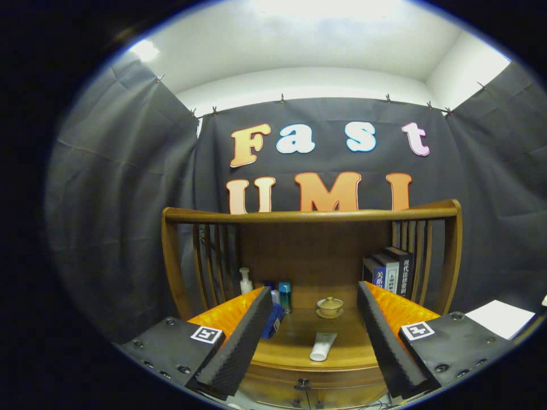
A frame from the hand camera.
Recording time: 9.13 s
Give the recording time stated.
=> 9.13 s
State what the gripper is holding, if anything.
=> Nothing; the jaws are open
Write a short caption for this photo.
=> An open gripper reaches toward a wooden shelf beneath colourful "Fast UMI" letters.
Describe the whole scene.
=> An open gripper with orange and black fingers faces a wooden shelf unit holding books, bottles, a white tube and a small lidded dish. Dark curtains hang behind it, with large colourful letters spelling "Fast UMI" above the shelf. The view is a round fisheye image with black corners.
In this picture, how far from the camera is the spot at [292, 341]? Answer in a sentence.
=> The depth at the spot at [292, 341] is 15.6 in.
Which of the two, the point at [266, 183] or the white tube at [323, 346], is further from the camera? Answer in a sentence.
=> Comparing the point at [266, 183] with the white tube at [323, 346], the object at greater depth is the point at [266, 183].
